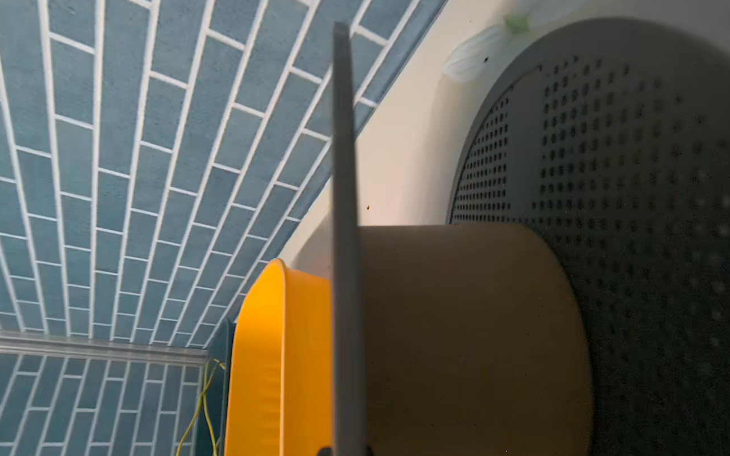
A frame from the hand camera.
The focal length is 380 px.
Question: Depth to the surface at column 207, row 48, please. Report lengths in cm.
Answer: 36.3

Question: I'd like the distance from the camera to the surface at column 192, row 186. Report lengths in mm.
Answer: 499

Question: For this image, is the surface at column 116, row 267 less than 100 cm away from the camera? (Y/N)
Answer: Y

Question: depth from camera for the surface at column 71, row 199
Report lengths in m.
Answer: 0.485

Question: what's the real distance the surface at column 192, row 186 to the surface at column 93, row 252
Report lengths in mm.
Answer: 235

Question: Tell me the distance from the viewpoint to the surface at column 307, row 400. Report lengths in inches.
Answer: 11.1

